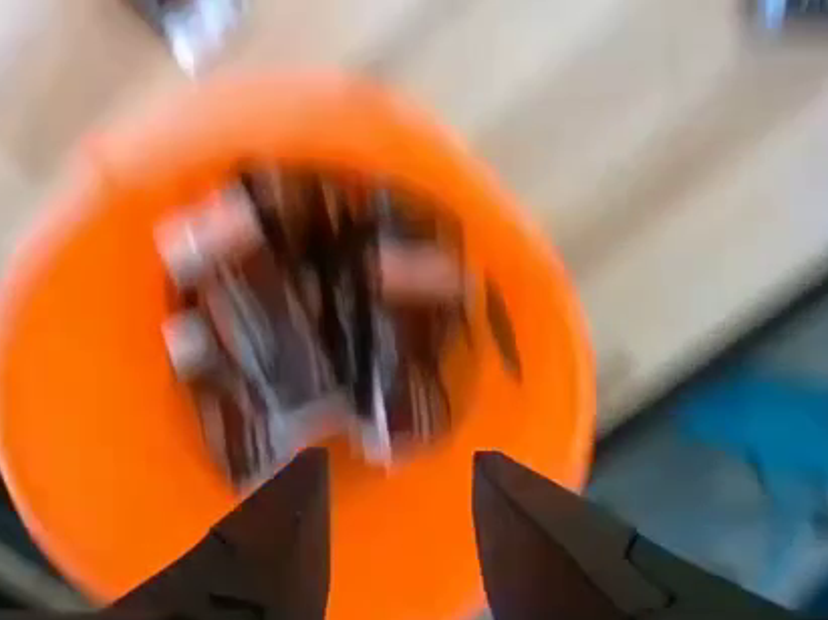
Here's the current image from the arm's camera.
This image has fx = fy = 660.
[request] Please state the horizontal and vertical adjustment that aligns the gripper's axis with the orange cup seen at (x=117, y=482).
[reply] Shift 7.6cm to the left and 4.2cm down.
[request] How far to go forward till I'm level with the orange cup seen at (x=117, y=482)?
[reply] Roughly 7.0cm ahead of the tips.
